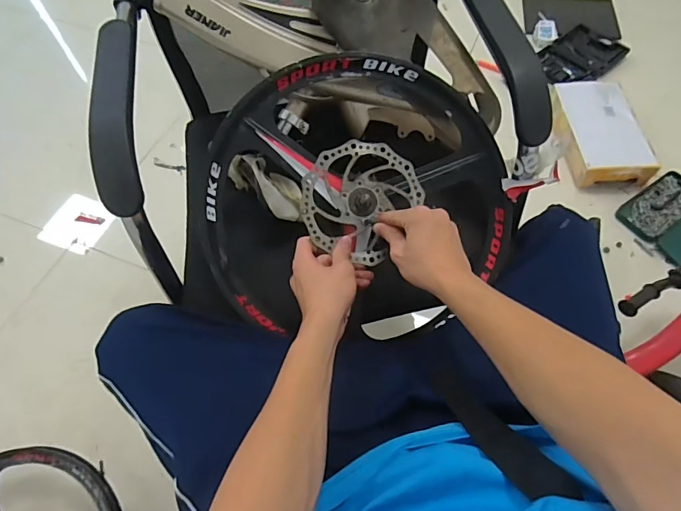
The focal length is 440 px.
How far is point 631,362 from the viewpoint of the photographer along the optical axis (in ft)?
2.837

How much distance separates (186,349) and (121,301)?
73.7cm

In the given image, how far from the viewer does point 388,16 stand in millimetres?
633

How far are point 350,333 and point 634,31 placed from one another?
68.13 inches

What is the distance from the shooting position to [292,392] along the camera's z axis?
14.94 inches

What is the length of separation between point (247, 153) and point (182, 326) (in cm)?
24.7

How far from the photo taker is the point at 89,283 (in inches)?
46.76

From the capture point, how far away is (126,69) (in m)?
0.544

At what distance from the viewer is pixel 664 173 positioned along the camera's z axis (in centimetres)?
124.4

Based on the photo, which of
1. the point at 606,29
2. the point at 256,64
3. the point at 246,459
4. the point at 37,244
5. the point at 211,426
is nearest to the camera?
the point at 246,459

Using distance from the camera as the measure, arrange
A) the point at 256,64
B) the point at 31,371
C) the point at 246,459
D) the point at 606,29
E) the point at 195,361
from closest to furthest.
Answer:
the point at 246,459 → the point at 195,361 → the point at 256,64 → the point at 31,371 → the point at 606,29

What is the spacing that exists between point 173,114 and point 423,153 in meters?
0.925

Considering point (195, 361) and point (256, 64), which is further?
point (256, 64)

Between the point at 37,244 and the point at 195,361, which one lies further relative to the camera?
the point at 37,244

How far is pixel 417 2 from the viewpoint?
63.6cm

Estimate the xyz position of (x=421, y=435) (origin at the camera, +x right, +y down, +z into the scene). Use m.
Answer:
(0.077, 0.170, 0.415)

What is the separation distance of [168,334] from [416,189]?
1.187 ft

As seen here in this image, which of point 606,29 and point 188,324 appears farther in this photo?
point 606,29

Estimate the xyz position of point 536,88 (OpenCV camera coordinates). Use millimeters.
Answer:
(236, -202, 524)

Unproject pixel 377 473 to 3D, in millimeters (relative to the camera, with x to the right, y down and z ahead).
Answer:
(34, 193, 392)

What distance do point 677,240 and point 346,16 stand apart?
1089 mm

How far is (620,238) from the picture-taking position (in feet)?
3.784

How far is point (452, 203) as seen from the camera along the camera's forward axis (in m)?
0.635
